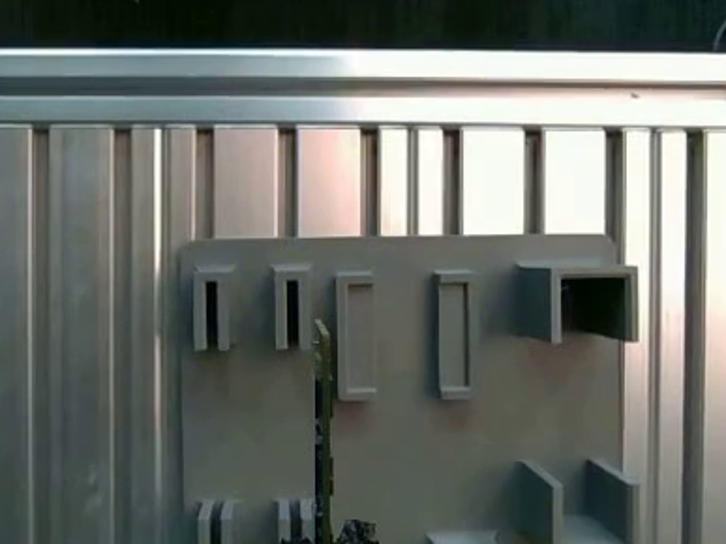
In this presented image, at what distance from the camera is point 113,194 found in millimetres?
343

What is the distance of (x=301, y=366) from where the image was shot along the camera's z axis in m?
0.350

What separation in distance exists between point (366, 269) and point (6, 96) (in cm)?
19.1

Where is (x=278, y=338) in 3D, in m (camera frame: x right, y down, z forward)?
(-0.037, 0.029, 0.327)

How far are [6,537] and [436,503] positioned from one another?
0.680ft

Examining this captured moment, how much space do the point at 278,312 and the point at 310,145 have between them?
84 millimetres

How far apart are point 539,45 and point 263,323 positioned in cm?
95.8

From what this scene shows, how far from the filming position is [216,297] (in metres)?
0.327

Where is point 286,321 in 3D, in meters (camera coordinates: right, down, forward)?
(-0.034, 0.022, 0.328)

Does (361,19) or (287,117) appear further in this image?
(361,19)

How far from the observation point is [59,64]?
337mm

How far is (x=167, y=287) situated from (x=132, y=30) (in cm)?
87.1

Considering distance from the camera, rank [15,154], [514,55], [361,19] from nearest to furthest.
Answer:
[15,154] → [514,55] → [361,19]

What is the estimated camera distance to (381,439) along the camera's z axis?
0.356 meters

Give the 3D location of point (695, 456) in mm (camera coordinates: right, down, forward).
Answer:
(160, 90, 383)

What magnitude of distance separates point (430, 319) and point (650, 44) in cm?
100.4

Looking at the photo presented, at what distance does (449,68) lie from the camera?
0.361 m

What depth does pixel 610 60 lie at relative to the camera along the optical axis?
37.1 cm

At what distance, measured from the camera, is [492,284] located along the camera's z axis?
1.186 feet

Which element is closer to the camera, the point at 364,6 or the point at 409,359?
the point at 409,359

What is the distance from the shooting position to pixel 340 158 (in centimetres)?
35.6

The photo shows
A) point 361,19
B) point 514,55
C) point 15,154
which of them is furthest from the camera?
point 361,19

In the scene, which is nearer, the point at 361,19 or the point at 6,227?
the point at 6,227
